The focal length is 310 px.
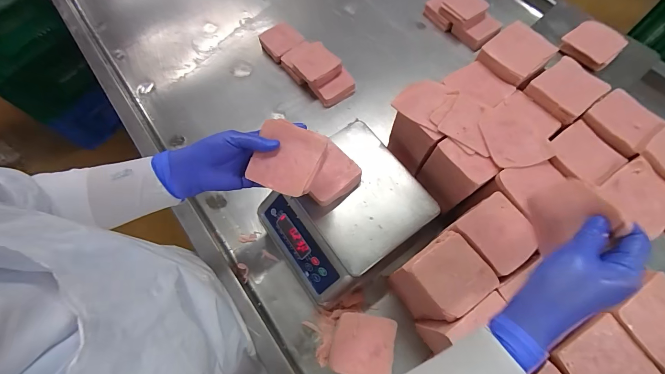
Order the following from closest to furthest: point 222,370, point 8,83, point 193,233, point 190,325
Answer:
point 190,325, point 222,370, point 193,233, point 8,83

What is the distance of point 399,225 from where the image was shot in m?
0.492

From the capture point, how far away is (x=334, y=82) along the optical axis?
720 millimetres

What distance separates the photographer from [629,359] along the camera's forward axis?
0.358m

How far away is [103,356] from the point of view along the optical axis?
0.208 m

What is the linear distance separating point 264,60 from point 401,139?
17.79 inches

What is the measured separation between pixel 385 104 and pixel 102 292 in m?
0.658

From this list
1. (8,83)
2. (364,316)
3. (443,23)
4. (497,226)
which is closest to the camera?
(497,226)

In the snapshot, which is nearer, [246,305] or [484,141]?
[484,141]

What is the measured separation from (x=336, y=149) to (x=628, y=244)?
0.368 m

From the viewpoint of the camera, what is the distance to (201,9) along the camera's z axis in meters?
0.889

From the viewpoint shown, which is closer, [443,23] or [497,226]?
[497,226]

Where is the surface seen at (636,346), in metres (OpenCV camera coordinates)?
(0.358, 0.189, 0.361)

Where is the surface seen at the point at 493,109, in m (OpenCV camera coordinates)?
(0.261, -0.125, 0.495)

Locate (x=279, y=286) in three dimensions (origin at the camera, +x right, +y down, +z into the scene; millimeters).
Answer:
(-101, 188, 580)

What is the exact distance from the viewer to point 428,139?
493 mm

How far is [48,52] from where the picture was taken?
1243 millimetres

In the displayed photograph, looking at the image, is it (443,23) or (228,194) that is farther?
(443,23)

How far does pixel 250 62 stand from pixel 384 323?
2.254 feet

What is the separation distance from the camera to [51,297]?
8.32 inches

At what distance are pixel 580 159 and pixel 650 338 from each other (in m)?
0.236

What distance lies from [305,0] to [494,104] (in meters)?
0.656

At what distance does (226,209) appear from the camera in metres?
0.639
